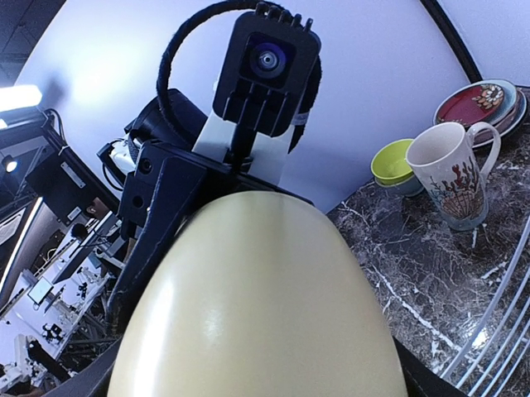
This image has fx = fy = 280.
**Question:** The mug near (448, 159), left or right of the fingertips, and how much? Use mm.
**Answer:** right 225 mm

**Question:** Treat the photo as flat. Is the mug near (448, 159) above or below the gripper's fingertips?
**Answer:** above

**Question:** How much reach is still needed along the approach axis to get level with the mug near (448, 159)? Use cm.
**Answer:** 21.3 cm

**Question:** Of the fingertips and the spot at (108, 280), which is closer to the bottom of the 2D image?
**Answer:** the fingertips

